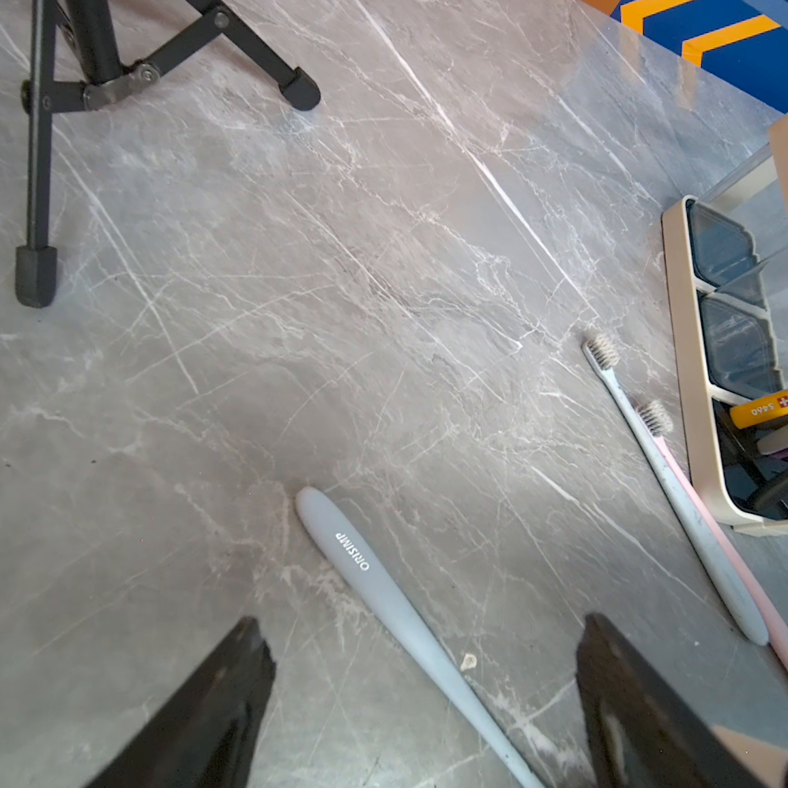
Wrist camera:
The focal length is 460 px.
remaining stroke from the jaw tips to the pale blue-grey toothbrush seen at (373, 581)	7.4cm
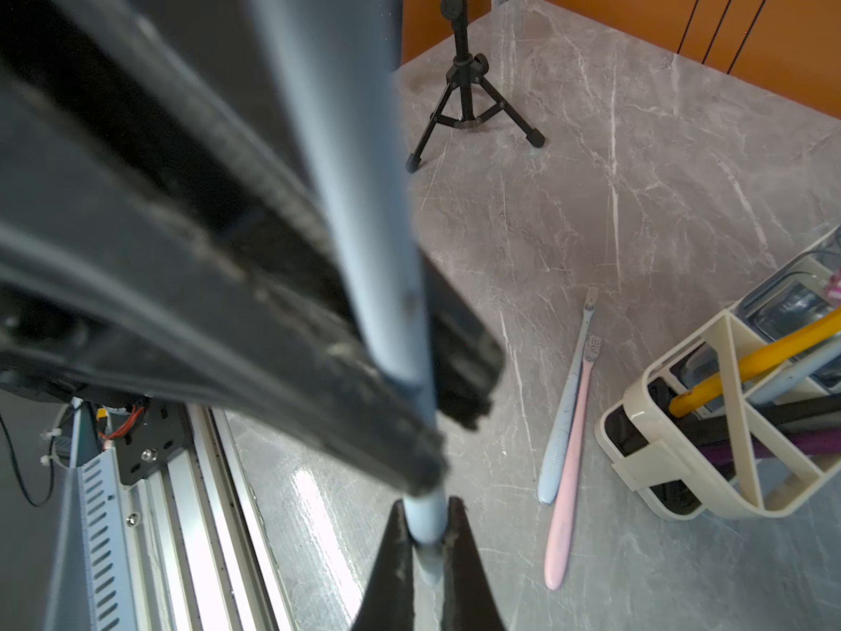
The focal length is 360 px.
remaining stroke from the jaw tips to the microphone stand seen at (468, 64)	41.9cm
